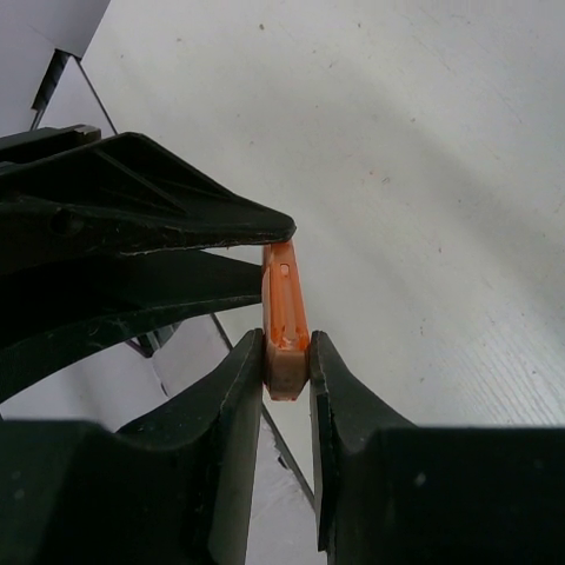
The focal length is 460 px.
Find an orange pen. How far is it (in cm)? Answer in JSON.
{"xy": [286, 328], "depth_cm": 13.2}
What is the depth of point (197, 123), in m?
0.461
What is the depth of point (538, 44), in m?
0.278
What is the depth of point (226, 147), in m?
0.435
